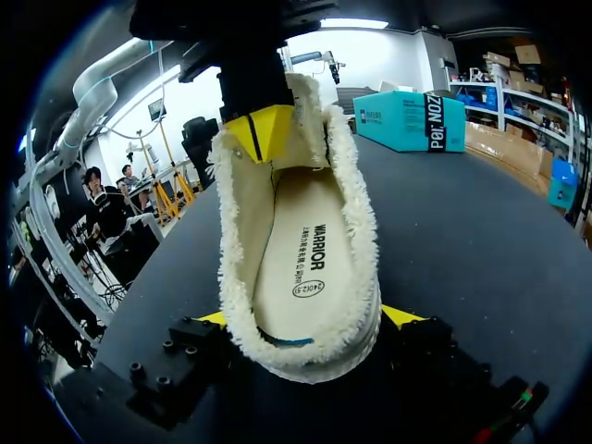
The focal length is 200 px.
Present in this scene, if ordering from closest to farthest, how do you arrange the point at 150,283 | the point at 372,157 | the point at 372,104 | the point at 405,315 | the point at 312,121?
the point at 405,315
the point at 312,121
the point at 150,283
the point at 372,157
the point at 372,104

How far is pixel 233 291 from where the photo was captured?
75 mm

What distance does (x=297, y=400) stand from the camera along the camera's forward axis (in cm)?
7.1

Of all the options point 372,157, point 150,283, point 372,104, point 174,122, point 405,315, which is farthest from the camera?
point 174,122

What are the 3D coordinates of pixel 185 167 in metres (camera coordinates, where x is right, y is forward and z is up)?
(-2.166, 2.792, 1.194)

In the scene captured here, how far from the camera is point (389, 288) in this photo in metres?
0.12

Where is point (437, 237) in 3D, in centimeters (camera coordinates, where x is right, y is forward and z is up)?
(11.7, 14.8, -0.2)

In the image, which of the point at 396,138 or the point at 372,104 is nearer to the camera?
the point at 396,138

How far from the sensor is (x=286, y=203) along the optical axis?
0.468ft

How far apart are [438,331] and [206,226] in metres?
0.27

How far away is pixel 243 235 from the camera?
10.0 cm

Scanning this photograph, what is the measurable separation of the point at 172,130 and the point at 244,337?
3999mm

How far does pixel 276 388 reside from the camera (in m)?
0.08

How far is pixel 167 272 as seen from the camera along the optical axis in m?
0.17

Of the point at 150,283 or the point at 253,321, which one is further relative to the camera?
the point at 150,283

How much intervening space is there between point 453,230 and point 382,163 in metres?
0.22

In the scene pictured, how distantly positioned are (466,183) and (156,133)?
13.637ft

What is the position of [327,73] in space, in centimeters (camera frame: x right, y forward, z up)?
(30.6, 222.8, 250.7)

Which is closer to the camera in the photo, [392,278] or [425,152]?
[392,278]

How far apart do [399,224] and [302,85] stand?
146 mm

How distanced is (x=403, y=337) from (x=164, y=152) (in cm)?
405.0

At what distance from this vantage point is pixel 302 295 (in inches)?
3.34

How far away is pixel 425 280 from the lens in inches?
4.59
